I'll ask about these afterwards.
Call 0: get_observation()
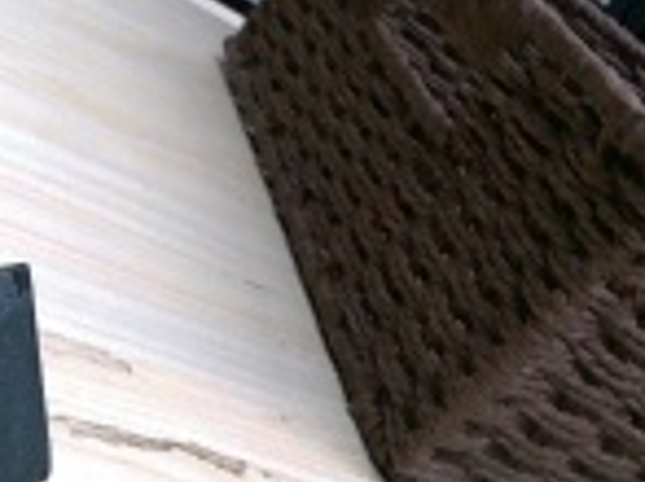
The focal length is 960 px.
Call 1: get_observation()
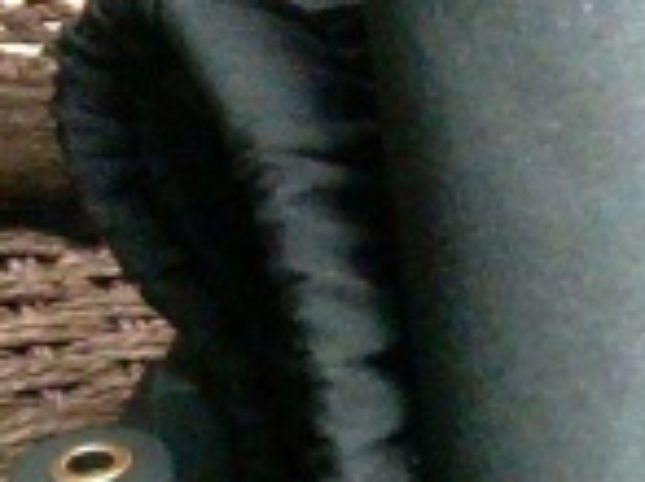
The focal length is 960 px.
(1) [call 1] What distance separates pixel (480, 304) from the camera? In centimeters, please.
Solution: 6.3
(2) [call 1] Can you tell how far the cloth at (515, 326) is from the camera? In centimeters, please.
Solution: 6.2
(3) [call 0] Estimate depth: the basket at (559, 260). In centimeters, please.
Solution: 23.9
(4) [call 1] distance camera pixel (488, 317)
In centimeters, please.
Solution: 6.3
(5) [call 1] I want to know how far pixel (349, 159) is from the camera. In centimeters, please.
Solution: 7.3
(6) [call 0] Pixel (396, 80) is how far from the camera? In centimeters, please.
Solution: 32.8
